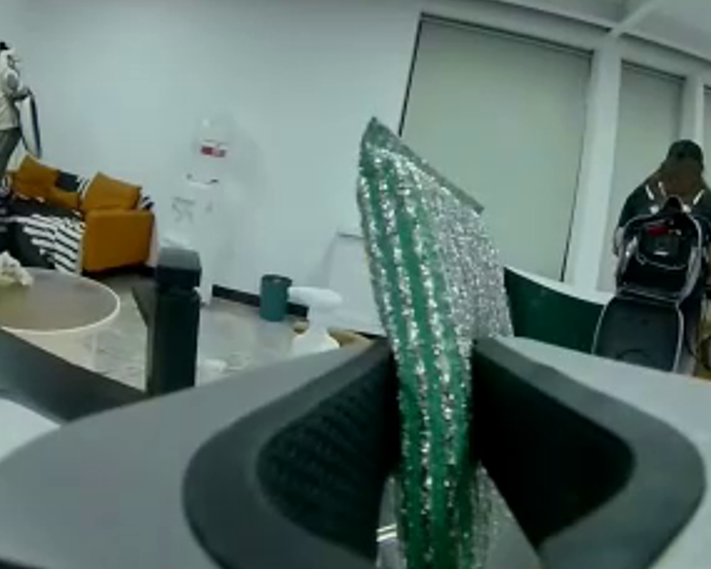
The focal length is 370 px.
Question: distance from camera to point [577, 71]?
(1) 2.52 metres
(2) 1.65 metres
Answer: (1) 2.52 metres

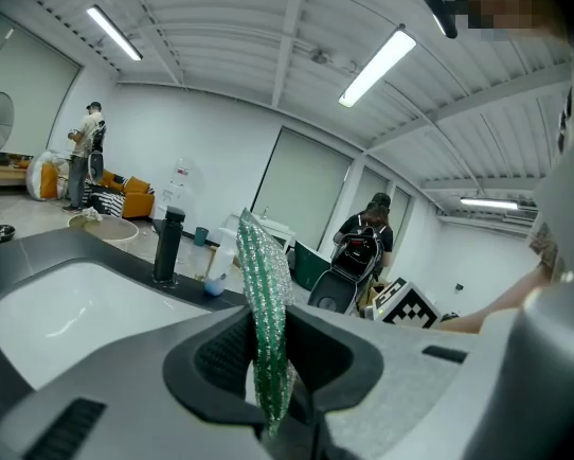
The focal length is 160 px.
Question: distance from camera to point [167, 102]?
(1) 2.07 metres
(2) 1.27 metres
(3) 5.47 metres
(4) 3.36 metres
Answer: (1) 2.07 metres

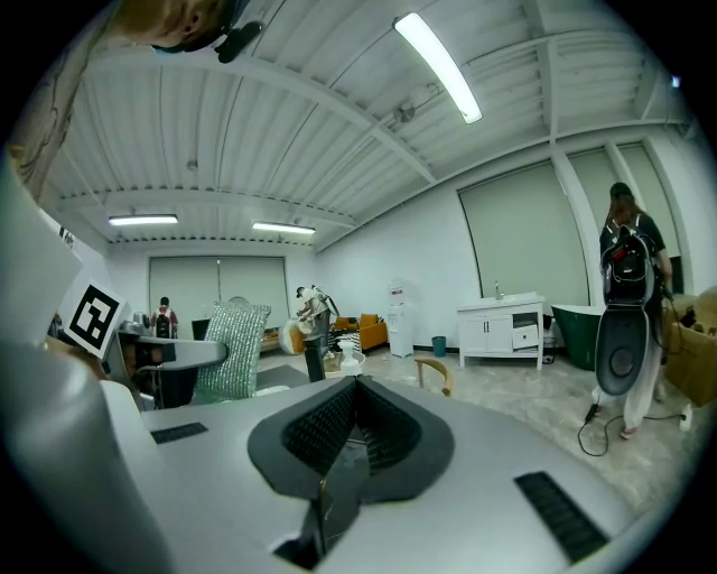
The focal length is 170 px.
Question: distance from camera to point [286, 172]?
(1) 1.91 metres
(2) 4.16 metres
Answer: (1) 1.91 metres

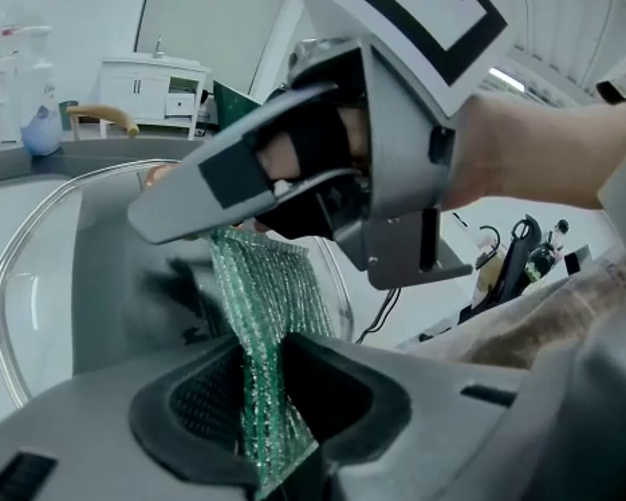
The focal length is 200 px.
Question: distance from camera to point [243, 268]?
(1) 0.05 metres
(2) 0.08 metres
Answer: (2) 0.08 metres

